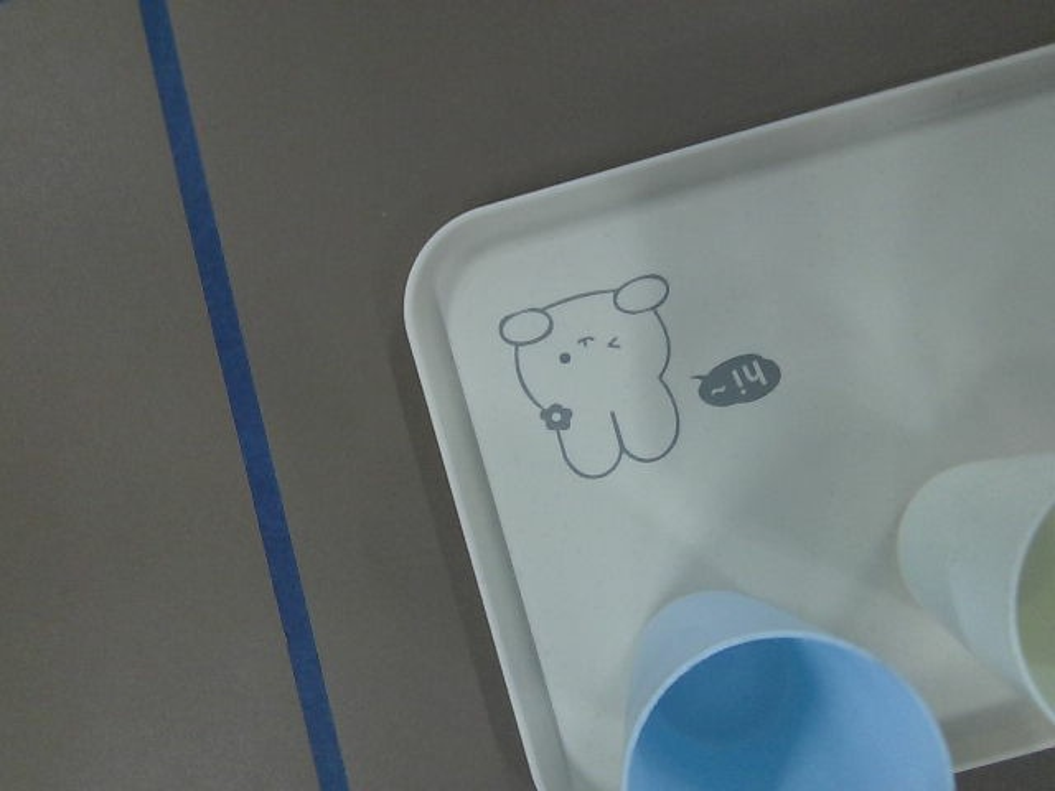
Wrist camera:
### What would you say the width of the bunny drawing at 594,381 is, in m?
Looks like 0.049 m.

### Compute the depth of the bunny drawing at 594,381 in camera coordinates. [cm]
Its depth is about 26.5 cm.

